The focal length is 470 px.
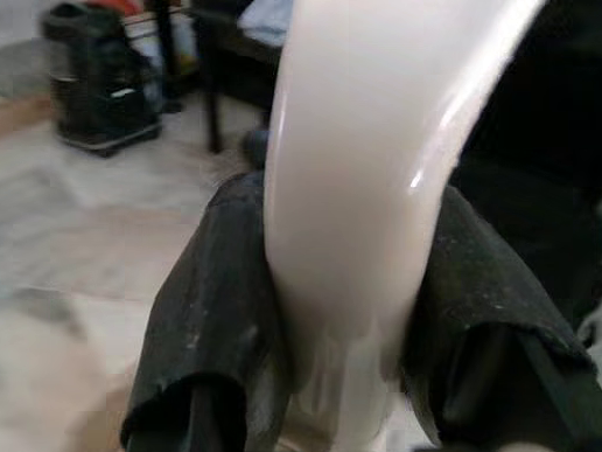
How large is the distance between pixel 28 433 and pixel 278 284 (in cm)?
94.9

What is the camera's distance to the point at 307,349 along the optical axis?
69 mm

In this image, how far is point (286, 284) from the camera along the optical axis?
0.213ft

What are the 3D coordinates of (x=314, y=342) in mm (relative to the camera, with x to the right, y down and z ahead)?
(2, 16, 68)

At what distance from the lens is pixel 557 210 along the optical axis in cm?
96.2

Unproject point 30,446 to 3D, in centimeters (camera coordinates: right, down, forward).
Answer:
(-46.0, 37.5, 80.2)

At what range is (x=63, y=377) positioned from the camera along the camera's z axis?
0.870 meters

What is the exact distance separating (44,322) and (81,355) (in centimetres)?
11.9

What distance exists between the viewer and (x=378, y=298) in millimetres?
65

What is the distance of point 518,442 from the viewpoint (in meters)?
0.099

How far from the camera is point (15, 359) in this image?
2.908 feet

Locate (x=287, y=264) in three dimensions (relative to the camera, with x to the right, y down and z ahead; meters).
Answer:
(-0.002, 0.005, 0.064)

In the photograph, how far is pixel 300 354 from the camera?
0.228 feet

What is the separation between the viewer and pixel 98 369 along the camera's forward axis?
2.907 feet
